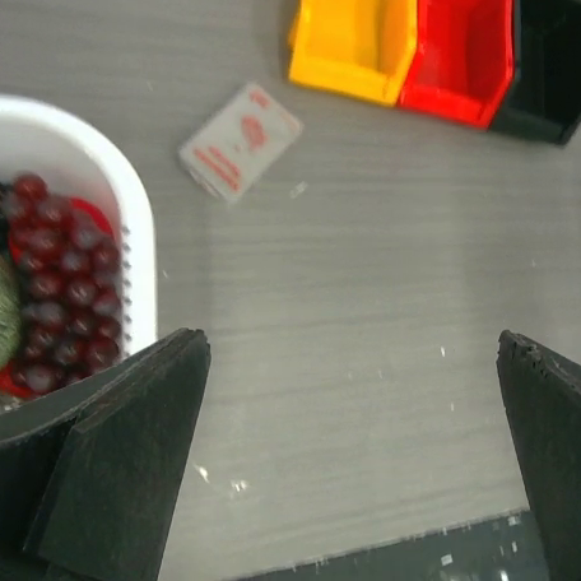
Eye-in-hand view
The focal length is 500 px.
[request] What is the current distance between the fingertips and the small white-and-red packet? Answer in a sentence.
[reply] I'd put it at 39.4 cm.
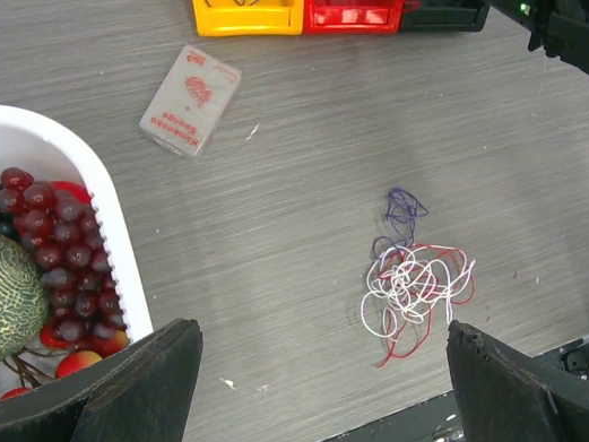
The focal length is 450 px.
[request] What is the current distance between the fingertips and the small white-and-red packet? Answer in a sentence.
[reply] I'd put it at 42.2 cm.
